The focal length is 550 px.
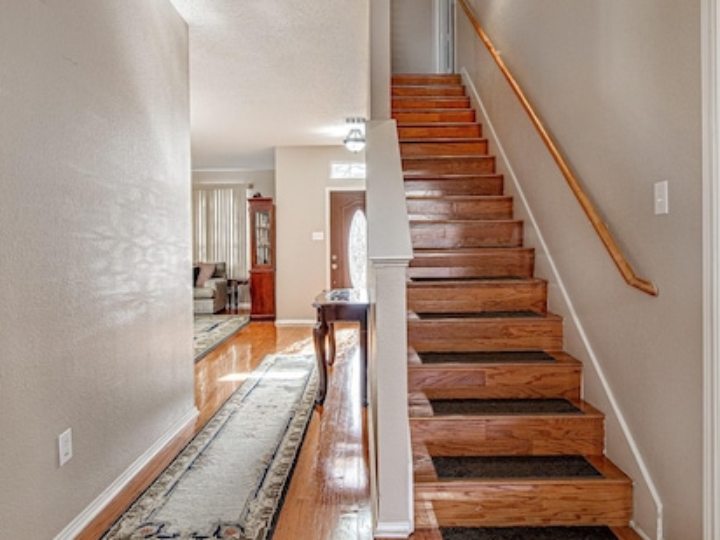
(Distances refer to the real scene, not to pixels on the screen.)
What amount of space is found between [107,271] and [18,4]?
41.8 inches

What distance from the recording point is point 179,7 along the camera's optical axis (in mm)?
3270

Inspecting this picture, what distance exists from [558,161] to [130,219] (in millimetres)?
2043

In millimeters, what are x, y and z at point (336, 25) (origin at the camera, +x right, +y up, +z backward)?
(-158, 1634, -3645)

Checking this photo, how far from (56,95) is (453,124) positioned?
3.04 metres

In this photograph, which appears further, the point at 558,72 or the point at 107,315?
the point at 558,72

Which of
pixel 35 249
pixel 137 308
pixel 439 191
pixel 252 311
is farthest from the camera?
pixel 252 311

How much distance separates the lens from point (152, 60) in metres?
2.92

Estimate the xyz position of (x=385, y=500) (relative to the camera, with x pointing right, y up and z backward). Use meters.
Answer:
(0.09, -0.85, -2.05)

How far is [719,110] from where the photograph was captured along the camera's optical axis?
1.58 meters

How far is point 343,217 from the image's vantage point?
797 cm

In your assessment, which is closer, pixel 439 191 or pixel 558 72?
pixel 558 72

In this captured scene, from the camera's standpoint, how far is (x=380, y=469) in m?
2.03

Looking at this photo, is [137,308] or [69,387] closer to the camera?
[69,387]

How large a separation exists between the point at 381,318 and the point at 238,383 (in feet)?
9.22

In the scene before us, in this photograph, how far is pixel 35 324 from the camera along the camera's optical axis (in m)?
1.86

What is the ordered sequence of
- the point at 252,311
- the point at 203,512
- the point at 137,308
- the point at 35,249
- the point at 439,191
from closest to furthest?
the point at 35,249
the point at 203,512
the point at 137,308
the point at 439,191
the point at 252,311

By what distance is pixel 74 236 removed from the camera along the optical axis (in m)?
2.10

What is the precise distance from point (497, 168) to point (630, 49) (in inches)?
72.9

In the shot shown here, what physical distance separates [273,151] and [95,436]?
254 inches

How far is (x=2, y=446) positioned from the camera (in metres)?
1.69

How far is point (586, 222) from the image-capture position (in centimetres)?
248

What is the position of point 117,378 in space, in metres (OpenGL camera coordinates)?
(-1.09, -0.48, -2.48)
